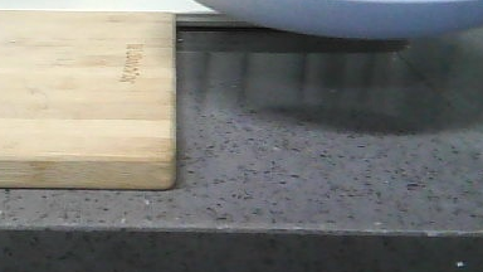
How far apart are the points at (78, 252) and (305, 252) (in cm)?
9.0
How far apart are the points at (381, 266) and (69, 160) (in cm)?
13.4
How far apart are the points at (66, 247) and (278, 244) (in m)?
0.084
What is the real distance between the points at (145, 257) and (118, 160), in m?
0.042
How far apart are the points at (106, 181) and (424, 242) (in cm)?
13.0
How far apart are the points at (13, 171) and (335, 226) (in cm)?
13.4
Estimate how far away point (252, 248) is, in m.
0.245
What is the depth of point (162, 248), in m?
0.246
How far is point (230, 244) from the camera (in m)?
0.244
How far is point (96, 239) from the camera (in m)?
0.245
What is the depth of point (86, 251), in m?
0.247
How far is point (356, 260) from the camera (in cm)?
24.7
